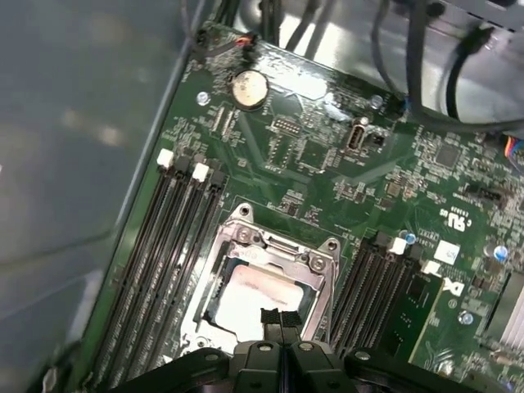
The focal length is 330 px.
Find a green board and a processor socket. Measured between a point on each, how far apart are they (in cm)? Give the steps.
Green board: pixel (312, 188), depth ≈ 19.2 cm
Processor socket: pixel (257, 269), depth ≈ 18.8 cm
Difference in the image plane ≈ 5.7 cm
Depth difference = 19.2 − 18.8 = 0.4 cm
Total distance = √(difference in the image plane² + depth difference²) = √(5.7² + 0.4²) = 5.7 cm
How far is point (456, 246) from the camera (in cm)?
19.4
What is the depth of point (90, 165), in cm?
13.5
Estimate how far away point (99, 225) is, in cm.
16.6
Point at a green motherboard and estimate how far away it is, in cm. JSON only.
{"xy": [328, 159], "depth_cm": 19.2}
